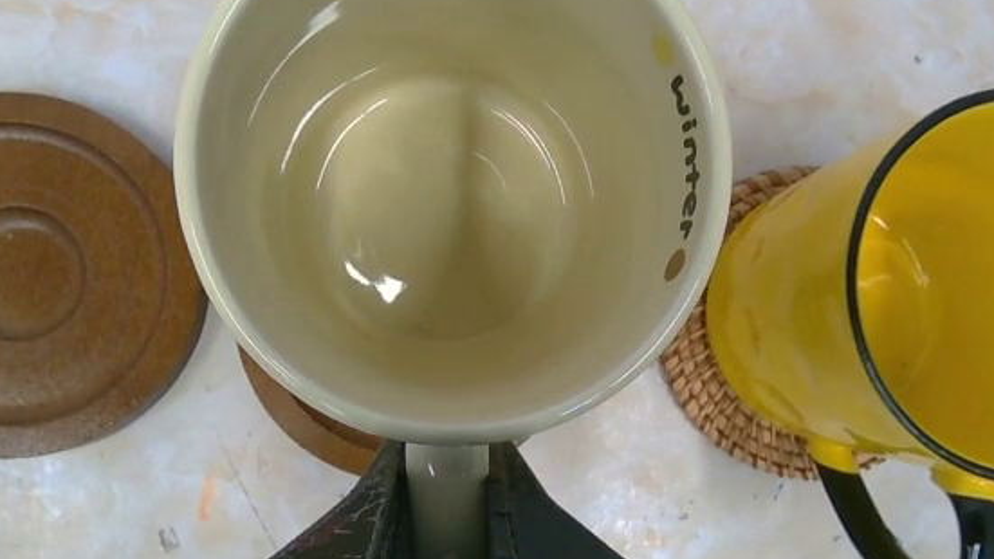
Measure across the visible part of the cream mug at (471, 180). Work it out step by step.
True span ≈ 7.9 cm
Opposite edges: (175, 180), (729, 180)
Apparent span = 729 − 175 = 554 px
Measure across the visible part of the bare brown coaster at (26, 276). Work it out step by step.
True span ≈ 10.6 cm
Opposite edges: (52, 98), (52, 451)
Apparent span = 451 − 98 = 353 px
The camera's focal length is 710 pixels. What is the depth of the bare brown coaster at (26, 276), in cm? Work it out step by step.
Distance from the camera = focal length × true span / apparent span = 710 × 10.6 / 353 = 21.3 cm
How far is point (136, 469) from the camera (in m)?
0.221
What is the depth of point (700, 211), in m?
0.106
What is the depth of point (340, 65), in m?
0.124
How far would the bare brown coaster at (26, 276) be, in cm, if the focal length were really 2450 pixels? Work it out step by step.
Distance from the camera = focal length × true span / apparent span = 2450 × 10.6 / 353 = 73.6 cm
